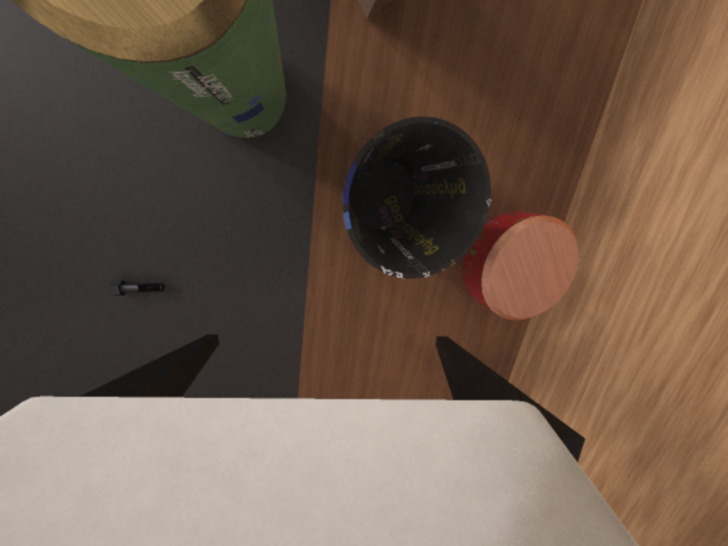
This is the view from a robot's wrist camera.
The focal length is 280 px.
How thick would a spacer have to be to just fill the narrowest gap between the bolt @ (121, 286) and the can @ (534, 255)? 223mm
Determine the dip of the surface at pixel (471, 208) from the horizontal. 82 degrees
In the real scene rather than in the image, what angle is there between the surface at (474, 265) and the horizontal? 90 degrees
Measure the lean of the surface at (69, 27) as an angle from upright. 45 degrees
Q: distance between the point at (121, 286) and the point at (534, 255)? 287mm
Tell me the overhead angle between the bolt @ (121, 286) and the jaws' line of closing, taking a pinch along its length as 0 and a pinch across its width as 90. 4 degrees
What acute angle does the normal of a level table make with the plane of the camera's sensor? 68 degrees
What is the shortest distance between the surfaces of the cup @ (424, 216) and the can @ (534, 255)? 51mm
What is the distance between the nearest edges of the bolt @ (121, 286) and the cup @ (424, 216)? 133mm
